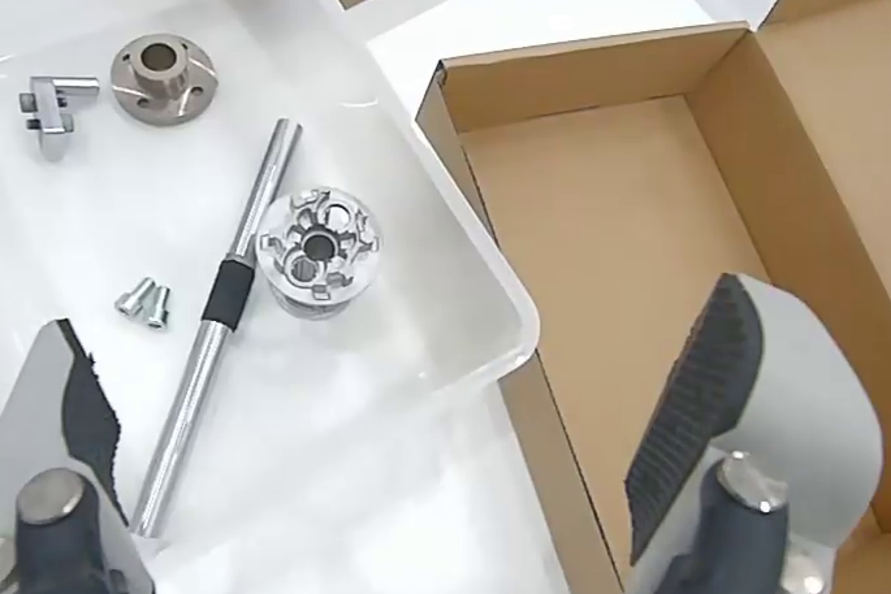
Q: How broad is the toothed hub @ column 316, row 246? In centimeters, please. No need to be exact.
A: Probably around 6 cm.
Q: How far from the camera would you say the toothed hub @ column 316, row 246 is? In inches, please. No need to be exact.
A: Approximately 12 in.
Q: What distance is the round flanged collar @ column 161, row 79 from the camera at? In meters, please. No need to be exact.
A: 0.33 m or so.
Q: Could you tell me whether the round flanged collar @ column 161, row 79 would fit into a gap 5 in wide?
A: yes
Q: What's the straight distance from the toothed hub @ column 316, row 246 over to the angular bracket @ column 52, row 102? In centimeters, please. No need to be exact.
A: approx 16 cm
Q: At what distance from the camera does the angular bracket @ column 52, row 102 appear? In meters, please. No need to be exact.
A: About 0.32 m.
